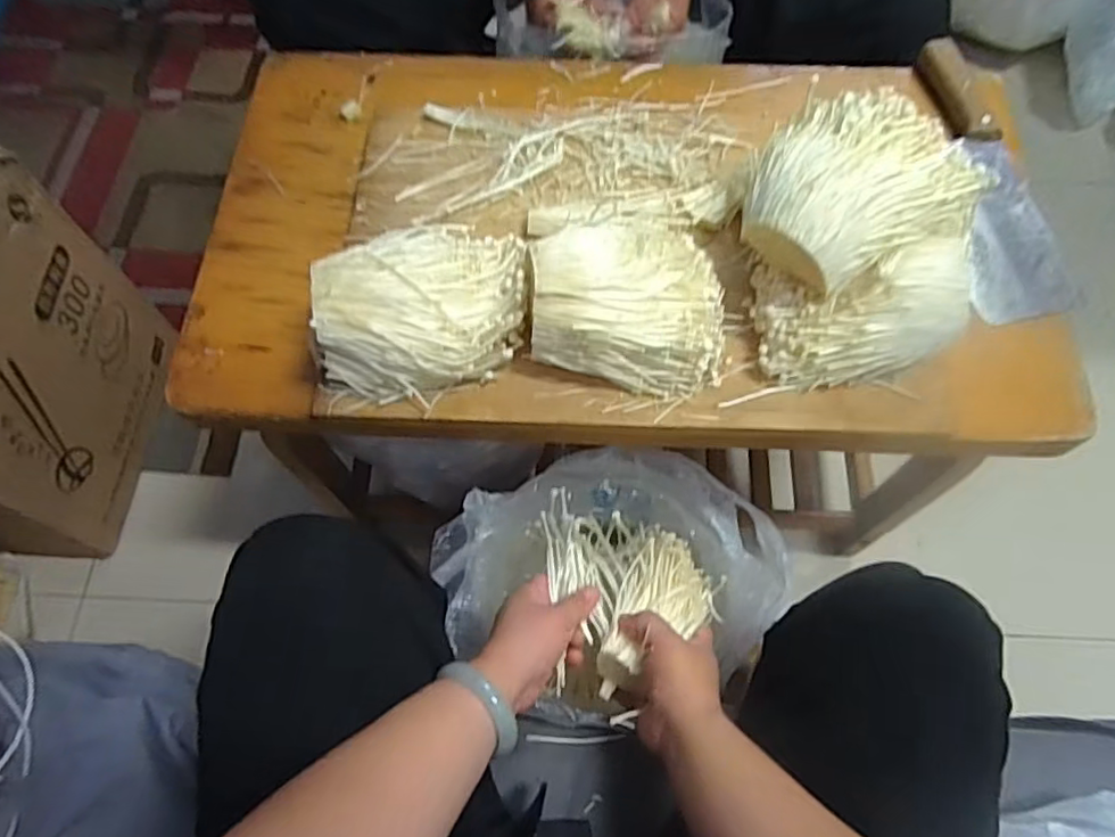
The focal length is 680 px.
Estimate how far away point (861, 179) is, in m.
0.449
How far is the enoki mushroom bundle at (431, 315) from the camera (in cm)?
50.2
